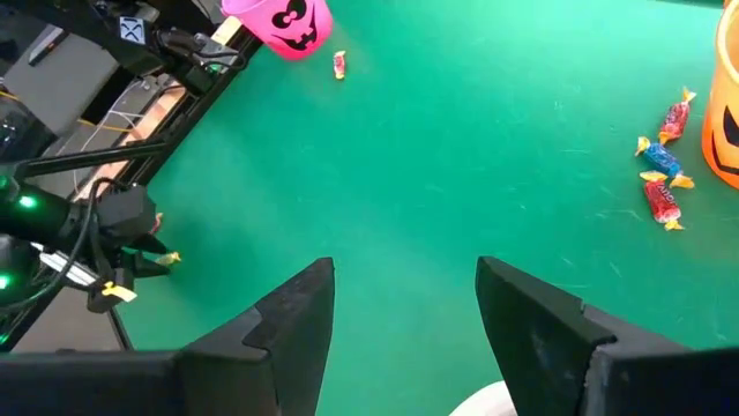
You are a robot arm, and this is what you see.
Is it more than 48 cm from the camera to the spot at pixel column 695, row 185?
no
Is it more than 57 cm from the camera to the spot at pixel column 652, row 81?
no
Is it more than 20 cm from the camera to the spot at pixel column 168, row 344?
yes
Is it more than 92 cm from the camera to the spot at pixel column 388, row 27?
no
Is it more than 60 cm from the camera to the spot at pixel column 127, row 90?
yes
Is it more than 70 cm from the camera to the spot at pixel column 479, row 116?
no
